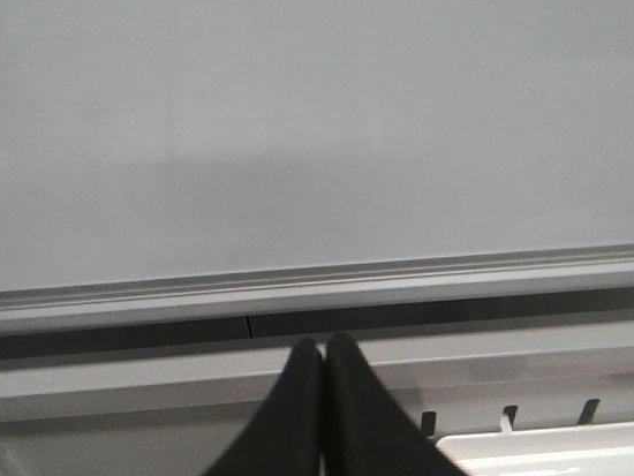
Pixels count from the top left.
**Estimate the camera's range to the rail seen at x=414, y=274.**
Roughly 23.4 centimeters

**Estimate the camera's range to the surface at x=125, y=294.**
Roughly 23.2 centimeters

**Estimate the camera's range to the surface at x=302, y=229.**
Roughly 21.5 centimeters

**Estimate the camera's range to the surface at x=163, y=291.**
Roughly 23.1 centimeters

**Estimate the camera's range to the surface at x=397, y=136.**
Roughly 18.9 centimeters

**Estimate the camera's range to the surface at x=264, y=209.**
Roughly 20.7 centimeters

